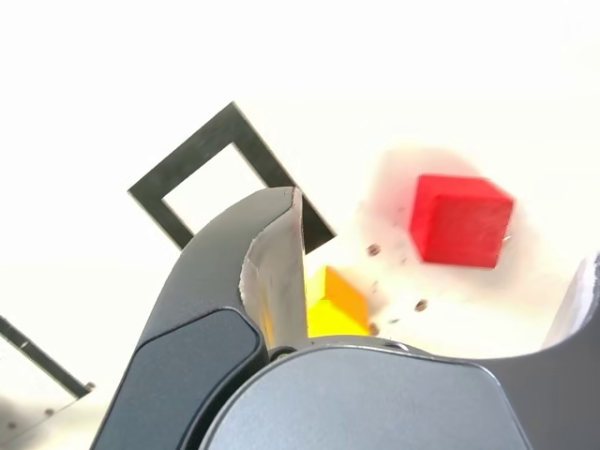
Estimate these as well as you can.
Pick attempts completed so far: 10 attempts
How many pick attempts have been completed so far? 10 attempts
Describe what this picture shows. A dark grey gripper is held over a white surface with a red block, a yellow block partly hidden by the gripper, and a dark square outline.
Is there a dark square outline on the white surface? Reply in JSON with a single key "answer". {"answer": "yes"}
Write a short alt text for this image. Gripper above colored blocks on a white surface.
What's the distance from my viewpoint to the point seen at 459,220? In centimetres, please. 18.6cm
